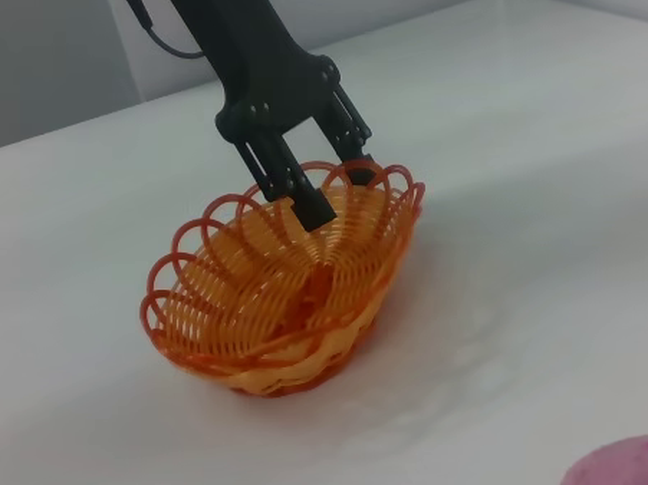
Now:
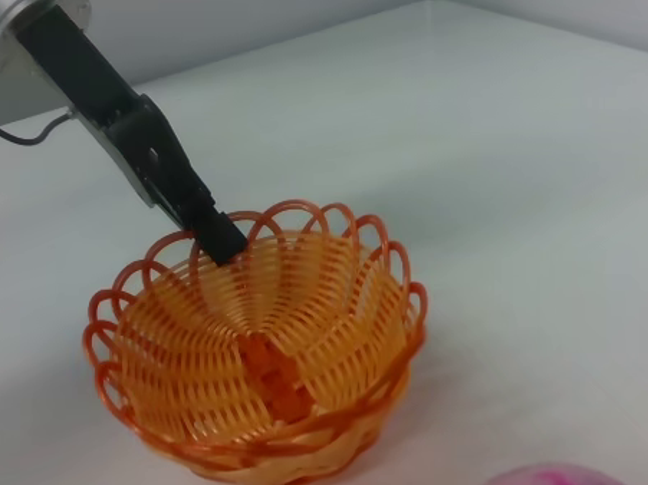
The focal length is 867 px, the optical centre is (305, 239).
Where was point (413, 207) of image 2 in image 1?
[494, 195]
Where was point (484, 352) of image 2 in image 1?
[574, 335]
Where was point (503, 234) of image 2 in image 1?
[588, 221]
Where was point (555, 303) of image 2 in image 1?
[645, 288]
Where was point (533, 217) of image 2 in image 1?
[619, 204]
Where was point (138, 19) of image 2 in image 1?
hidden
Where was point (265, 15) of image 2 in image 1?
[336, 11]
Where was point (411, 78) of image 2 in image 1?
[486, 70]
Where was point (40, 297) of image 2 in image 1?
[130, 282]
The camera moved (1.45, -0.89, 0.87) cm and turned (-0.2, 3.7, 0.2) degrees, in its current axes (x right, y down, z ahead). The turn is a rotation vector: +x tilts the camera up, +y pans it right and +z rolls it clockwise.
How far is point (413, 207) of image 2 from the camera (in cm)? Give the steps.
In image 1: (494, 195)
Lens distortion: small
Without the rotation = (494, 195) rotated by (0.2, -3.7, -0.2) degrees = (436, 192)
Disparity in x = 436 - 413 = 23 px
Pixels from centre = 436 - 305 = 131 px
Depth = (focal length * move right - pixels from centre * move ahead) / disparity = (867 * 1.45 - 131 * 0.87) / 23 = (1257.15 - 113.97) / 23 = 1143.18 / 23 = 49.7 cm
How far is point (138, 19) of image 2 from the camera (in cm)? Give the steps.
In image 1: hidden, so can't triangulate
Estimated depth ≈ 83.8 cm
